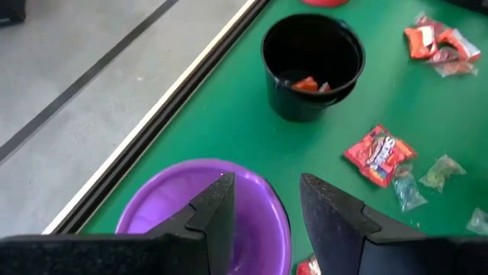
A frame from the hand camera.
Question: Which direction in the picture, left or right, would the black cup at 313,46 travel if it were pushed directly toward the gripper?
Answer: left

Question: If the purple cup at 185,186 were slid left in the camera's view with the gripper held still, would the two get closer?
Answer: no

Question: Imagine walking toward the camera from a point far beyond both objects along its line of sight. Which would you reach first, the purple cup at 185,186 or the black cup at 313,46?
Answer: the black cup

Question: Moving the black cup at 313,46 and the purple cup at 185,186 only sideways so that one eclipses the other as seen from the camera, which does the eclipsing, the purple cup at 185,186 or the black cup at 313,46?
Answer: the purple cup

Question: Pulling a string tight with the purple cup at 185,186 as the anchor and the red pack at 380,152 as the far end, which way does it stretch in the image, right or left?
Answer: right

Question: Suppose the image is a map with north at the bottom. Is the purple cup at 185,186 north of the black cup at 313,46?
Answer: yes

